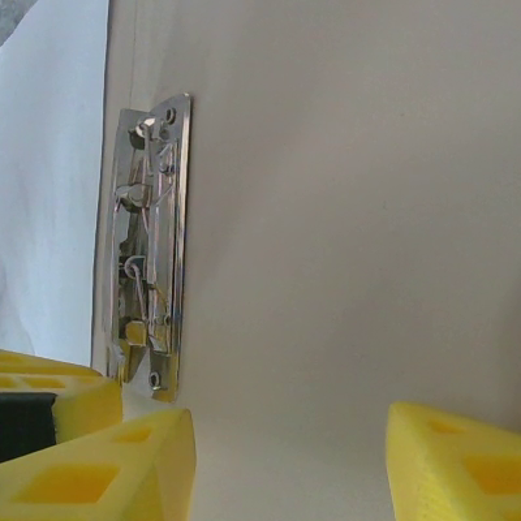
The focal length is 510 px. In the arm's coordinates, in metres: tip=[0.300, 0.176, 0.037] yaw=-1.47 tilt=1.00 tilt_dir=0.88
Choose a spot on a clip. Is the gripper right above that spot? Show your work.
Clip: pixel (150, 237)
Where the gripper would land: (365, 417)
Offset right in the picture ≈ -0.088 m
Offset up in the picture ≈ 0.053 m
Picture right, in the arm's axes = (cos(yaw), sin(yaw)) = (cos(-1.47), sin(-1.47)) = (0.101, -0.995)
Picture up, in the arm's axes = (-sin(yaw), cos(yaw)) = (0.995, 0.101)
Move = offset right × picture right + offset up × picture up = -0.088 × (0.101, -0.995) + 0.053 × (0.995, 0.101) = (0.044, 0.093) m
Target = tip + move = (0.300, 0.176) + (0.044, 0.093) = (0.344, 0.269) m
Distance to move = √(0.044² + 0.093²) = 0.103 m
Lined up (within 0.02 m)? 0.103 ≥ 0.02, so no
